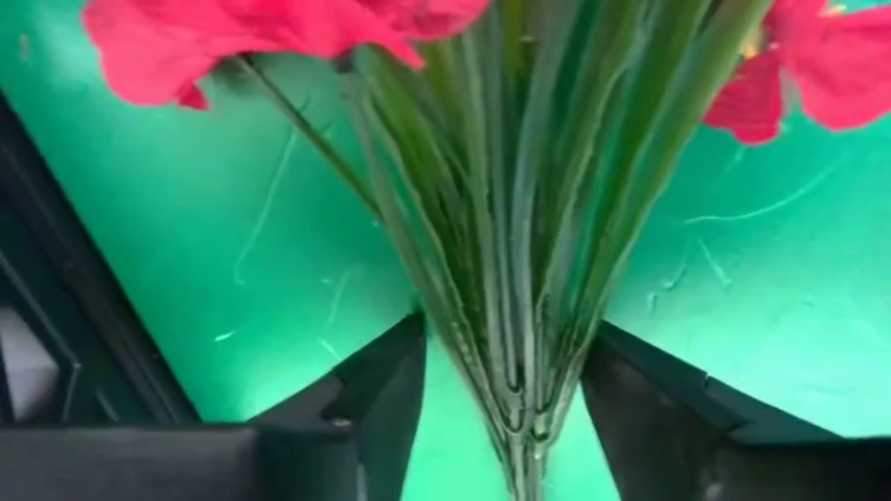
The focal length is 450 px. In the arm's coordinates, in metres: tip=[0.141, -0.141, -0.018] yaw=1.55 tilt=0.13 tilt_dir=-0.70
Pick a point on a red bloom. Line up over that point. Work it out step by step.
Red bloom: pixel (827, 50)
Spot straight below the gripper: (491, 333)
Gap right in the image ~ 0.051 m
Gap up in the image ~ 0.062 m
Image right, in the arm's axes = (cos(yaw), sin(yaw)) = (cos(1.55), sin(1.55)) = (0.021, 1.000)
Image up, in the arm's axes = (-sin(yaw), cos(yaw)) = (-1.000, 0.021)
Move = gap right * image right + gap up * image up = 0.051 * (0.021, 1.000) + 0.062 * (-1.000, 0.021) = (-0.061, 0.052) m
New position = tip + move = (0.141, -0.141) + (-0.061, 0.052) = (0.080, -0.089) m
Length of the move = sqrt((-0.061)**2 + 0.052**2) = 0.080 m
Lined up already (within 0.02 m)? 0.080 >= 0.02, so no
